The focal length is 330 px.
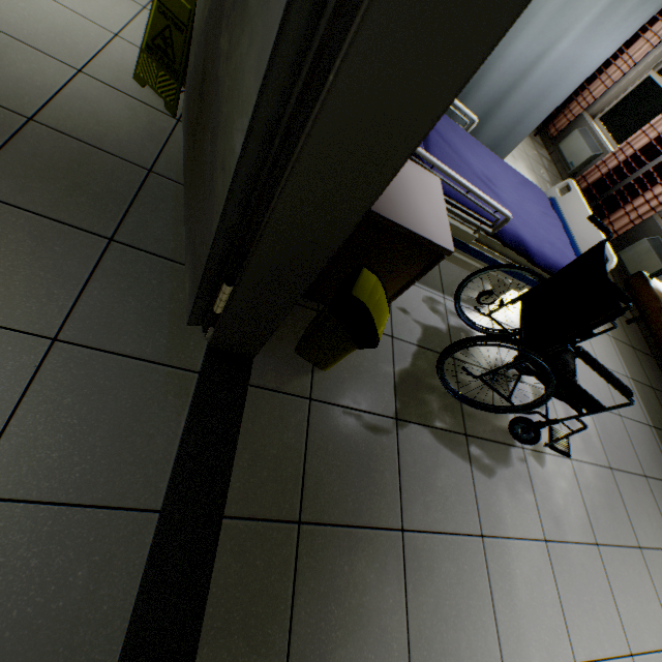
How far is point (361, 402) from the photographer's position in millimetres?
1677

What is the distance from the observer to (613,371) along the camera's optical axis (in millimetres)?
3301

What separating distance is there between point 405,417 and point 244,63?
1595mm

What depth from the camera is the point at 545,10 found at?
2293 millimetres

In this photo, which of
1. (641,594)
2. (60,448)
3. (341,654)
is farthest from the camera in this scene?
(641,594)

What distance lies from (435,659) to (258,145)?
1.88 metres

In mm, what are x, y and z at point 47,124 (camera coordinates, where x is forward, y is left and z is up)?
(1533, 1315, 956)

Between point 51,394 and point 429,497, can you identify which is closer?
point 51,394

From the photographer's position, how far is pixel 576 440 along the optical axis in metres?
2.45

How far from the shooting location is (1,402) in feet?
3.38

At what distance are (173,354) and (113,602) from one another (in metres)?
0.79

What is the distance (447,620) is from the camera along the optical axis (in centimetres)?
139

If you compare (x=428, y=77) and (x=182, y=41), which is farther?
(x=182, y=41)

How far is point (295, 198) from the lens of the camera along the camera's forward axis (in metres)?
0.76

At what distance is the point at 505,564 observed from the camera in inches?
65.2

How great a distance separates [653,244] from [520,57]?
3.41 m

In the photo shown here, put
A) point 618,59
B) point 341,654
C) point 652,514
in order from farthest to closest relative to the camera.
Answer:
1. point 618,59
2. point 652,514
3. point 341,654

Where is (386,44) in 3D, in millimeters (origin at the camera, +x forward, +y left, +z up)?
(514, -86, 444)

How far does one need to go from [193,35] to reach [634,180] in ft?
19.1

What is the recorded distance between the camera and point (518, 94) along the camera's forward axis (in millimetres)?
2717

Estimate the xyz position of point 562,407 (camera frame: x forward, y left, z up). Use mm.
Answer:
(2557, -1786, -587)

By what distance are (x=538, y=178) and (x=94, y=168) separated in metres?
5.91

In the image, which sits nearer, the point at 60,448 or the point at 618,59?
the point at 60,448
